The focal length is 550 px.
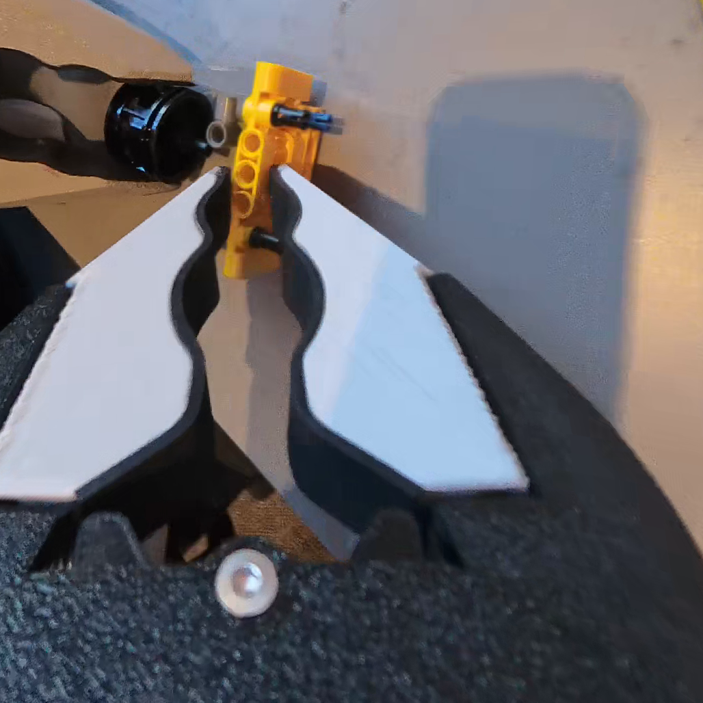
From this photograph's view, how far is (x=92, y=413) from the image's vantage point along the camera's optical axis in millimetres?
71

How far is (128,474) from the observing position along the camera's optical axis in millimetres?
66

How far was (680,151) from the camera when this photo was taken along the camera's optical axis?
0.13 meters

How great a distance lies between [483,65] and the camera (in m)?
0.14

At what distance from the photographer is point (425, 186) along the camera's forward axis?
0.15 metres

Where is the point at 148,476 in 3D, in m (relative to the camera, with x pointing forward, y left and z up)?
(0.068, 0.025, -0.014)

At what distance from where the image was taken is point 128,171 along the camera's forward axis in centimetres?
16.4

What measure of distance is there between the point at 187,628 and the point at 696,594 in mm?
50

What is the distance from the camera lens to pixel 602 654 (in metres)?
0.06

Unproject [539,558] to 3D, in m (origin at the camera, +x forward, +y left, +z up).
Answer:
(0.068, -0.018, -0.020)

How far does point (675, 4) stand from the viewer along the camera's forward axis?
0.409ft

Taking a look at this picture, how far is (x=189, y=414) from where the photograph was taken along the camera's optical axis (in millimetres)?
73

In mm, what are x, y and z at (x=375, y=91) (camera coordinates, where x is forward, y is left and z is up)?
(150, -7, 75)
